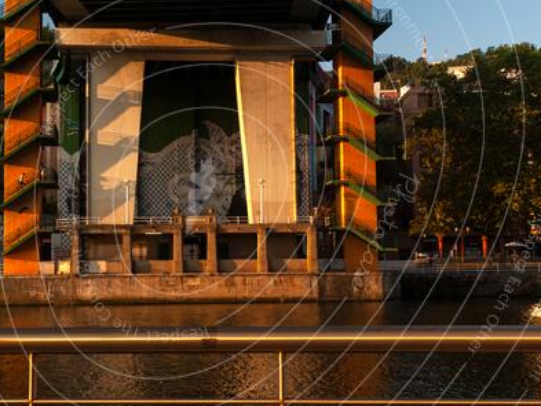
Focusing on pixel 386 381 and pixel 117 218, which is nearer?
pixel 386 381

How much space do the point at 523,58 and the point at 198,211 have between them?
28403 millimetres

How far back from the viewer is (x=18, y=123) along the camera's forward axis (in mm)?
52481

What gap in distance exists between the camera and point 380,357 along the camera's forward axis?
22.6 m

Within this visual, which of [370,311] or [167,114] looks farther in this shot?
[167,114]

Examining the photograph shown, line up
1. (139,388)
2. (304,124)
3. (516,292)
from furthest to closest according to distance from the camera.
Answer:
(304,124)
(516,292)
(139,388)

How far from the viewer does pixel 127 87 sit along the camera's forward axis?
54.8 m

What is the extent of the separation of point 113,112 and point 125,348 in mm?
52084

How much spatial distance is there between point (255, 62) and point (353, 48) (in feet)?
22.7

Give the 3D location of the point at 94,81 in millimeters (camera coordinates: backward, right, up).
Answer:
(-54696, -12700, 8726)

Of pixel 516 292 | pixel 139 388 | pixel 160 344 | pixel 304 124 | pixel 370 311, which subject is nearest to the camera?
pixel 160 344

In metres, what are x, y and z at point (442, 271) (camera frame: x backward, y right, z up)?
(-52.36, 11.40, -4.63)

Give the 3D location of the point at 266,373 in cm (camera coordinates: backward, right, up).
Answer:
(-2079, -12, -465)

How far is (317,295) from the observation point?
49134 millimetres

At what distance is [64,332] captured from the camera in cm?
465

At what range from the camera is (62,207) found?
57.0m

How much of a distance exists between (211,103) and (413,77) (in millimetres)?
23139

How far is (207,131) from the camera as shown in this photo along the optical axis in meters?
66.8

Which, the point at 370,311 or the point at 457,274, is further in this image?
the point at 457,274

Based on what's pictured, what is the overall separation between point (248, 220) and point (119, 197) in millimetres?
9481

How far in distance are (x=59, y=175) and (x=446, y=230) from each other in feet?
103

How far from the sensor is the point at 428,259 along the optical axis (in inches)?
2717

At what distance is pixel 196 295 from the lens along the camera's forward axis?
49255 millimetres
